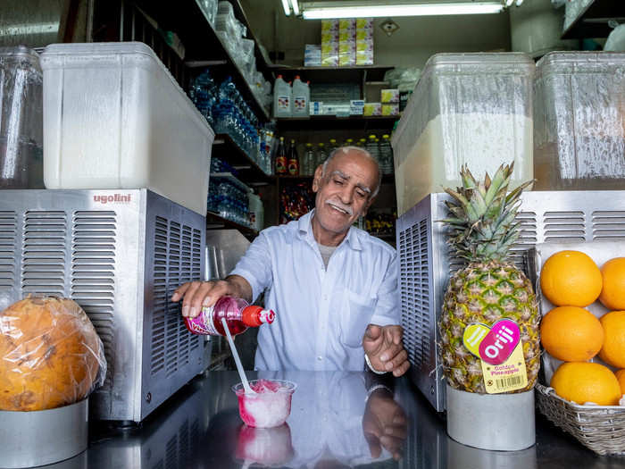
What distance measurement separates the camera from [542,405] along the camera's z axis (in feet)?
2.67

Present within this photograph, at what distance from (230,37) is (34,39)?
1608mm

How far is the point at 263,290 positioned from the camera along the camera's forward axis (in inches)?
80.4

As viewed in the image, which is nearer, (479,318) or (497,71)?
(479,318)

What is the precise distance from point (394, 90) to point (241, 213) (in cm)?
184

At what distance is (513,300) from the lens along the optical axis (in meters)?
0.71

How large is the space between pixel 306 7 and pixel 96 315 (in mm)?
2980

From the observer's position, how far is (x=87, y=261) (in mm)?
824

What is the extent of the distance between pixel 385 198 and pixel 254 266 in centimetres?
262

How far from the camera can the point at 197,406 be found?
0.96 meters

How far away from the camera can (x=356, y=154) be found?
1890 mm

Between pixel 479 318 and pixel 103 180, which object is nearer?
pixel 479 318

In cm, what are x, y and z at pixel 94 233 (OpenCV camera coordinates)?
(-42, 0, 83)

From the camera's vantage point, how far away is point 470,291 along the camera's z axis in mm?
730

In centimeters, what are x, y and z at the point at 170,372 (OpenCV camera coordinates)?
(-32, 31, 97)

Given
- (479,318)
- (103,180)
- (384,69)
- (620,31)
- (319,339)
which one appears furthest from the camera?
(384,69)

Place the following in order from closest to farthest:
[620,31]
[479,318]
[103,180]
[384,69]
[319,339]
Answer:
1. [479,318]
2. [103,180]
3. [319,339]
4. [620,31]
5. [384,69]

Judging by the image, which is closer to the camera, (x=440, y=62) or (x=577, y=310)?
(x=577, y=310)

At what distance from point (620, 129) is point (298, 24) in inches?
159

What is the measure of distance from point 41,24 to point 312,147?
9.64 ft

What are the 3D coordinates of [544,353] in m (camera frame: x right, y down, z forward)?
(0.44, 0.23, 0.82)

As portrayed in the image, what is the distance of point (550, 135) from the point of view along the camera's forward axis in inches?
41.7

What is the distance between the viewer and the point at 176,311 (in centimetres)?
102
